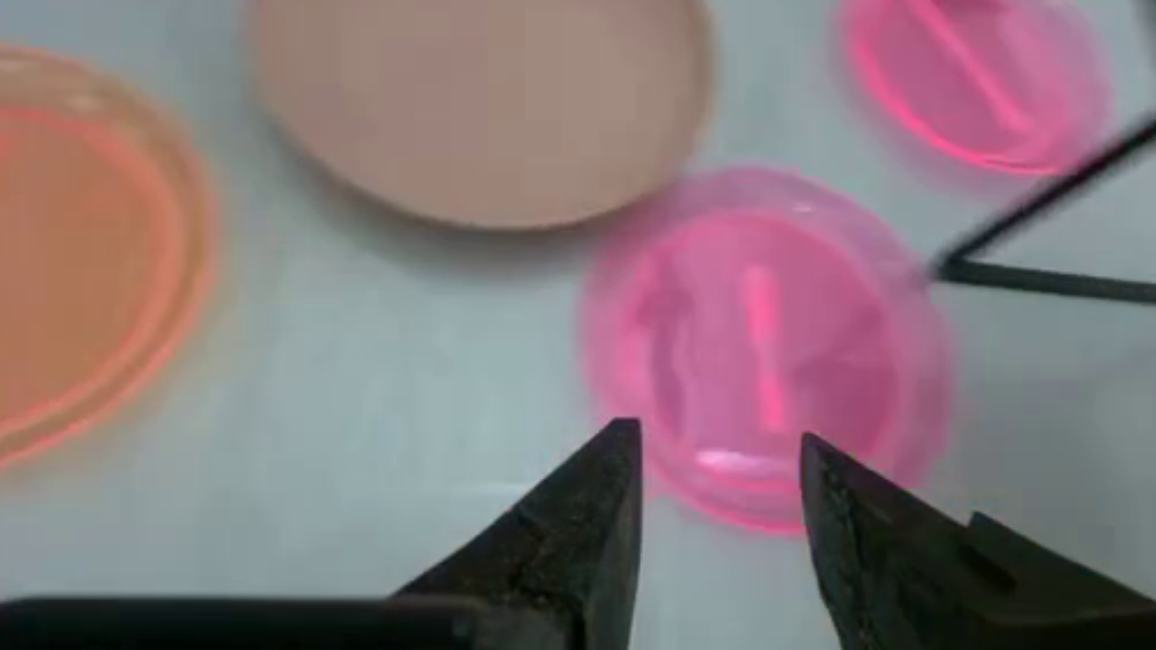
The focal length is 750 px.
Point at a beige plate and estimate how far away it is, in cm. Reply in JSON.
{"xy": [480, 26], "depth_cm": 33.8}
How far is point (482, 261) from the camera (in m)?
0.296
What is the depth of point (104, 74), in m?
0.272
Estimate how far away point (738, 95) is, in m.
0.360
